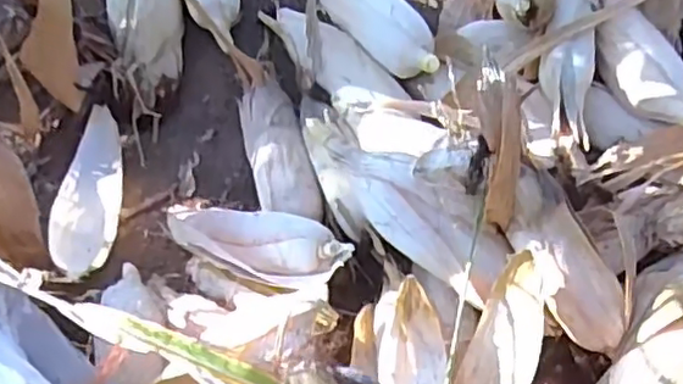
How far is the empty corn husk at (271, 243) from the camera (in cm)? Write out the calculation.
Endpoints: (166, 218), (352, 255)
Real span ≈ 18.0 cm
Span in pixels = √((352 - 166)² + (255 - 218)²) = 190 px
Focal length ≈ 730 px
Distance = focal length · real span / span in pixels = 730 · 18.0 / 190 = 69.2 cm
